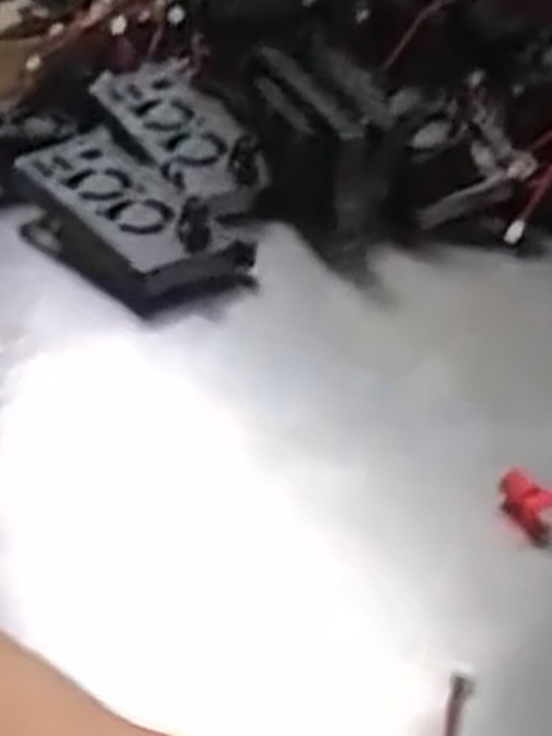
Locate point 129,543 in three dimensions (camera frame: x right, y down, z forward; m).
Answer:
(-0.079, 0.094, 0.647)

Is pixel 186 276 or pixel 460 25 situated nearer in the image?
pixel 186 276

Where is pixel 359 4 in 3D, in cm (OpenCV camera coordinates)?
(5.3, -23.6, 79.8)

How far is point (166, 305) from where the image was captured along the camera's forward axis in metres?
0.624

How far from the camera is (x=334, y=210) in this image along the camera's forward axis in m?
0.682

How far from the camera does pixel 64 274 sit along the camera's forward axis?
65.6cm

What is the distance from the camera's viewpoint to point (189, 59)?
0.795m

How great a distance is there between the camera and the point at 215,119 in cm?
75.2

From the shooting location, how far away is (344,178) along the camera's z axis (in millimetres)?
691

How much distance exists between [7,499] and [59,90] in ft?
1.088

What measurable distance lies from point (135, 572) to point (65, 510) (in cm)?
5.0

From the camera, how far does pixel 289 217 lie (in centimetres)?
70.4

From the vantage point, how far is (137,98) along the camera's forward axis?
75.5 centimetres

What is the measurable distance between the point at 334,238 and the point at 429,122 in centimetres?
9.0

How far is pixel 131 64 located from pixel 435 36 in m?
0.198

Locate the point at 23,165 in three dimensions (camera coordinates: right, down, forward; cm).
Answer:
(-14.5, -11.7, 69.0)

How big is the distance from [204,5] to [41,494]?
1.150ft

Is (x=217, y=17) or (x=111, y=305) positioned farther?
(x=217, y=17)

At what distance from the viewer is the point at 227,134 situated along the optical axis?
740mm

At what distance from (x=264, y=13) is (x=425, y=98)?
0.135 metres
